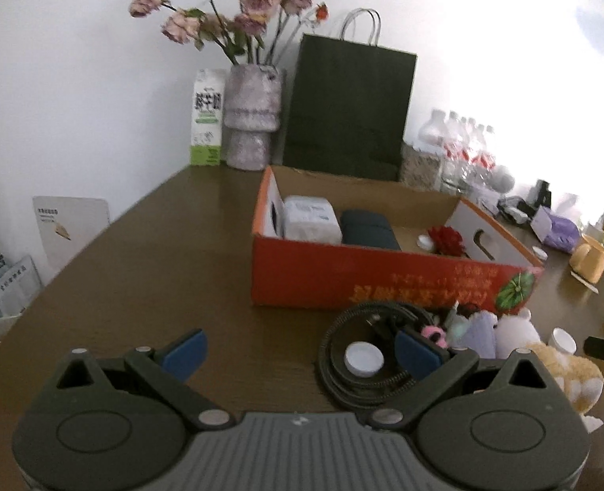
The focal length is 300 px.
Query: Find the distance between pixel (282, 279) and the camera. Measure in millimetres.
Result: 246 mm, roughly.
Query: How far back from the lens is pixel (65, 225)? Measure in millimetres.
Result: That's 848 mm.
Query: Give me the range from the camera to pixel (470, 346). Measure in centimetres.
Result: 17.9 cm or so.
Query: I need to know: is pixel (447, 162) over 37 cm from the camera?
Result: Yes.
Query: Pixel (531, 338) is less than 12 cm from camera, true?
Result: No.
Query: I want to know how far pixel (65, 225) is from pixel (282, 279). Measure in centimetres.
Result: Straight line: 106.5 cm.
